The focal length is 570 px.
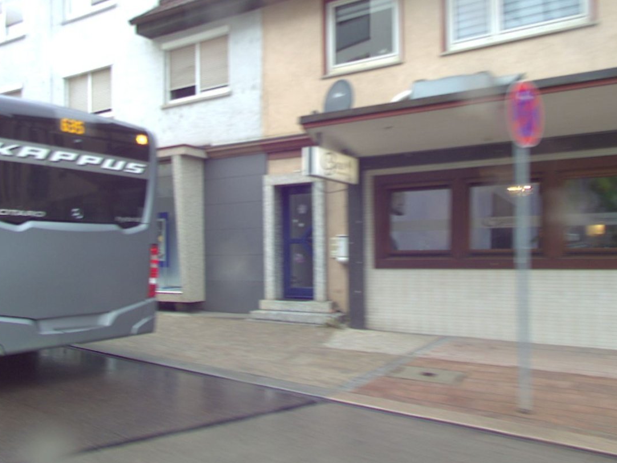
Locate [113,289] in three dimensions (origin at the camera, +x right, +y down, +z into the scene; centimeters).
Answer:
(-231, 67, 665)

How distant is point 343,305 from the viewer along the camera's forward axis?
32.7ft

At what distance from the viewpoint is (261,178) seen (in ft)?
35.6

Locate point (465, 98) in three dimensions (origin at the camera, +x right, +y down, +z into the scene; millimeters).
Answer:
(1894, -1561, 6960)

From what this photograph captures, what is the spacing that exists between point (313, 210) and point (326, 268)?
3.42 feet

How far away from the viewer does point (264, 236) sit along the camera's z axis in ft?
35.4

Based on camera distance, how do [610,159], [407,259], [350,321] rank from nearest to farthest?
1. [610,159]
2. [407,259]
3. [350,321]

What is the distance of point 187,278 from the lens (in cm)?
1111

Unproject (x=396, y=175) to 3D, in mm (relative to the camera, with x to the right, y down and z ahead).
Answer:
(1369, -837, 8916)

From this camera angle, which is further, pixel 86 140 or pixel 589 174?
pixel 589 174

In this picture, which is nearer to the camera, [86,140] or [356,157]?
[86,140]

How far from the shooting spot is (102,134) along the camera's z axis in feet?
21.8

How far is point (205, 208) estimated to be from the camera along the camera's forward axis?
11514 millimetres

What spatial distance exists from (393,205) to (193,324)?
3993 millimetres

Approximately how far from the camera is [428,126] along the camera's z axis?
784cm

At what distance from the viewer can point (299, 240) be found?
1065 centimetres

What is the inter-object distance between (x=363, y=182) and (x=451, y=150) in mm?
1473

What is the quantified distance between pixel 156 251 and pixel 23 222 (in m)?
1.69

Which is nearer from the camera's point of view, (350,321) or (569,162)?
(569,162)

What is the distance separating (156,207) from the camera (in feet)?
24.1

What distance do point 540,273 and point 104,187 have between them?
5808mm

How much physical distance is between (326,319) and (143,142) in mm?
4233

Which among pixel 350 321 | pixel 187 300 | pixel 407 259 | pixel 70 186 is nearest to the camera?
pixel 70 186
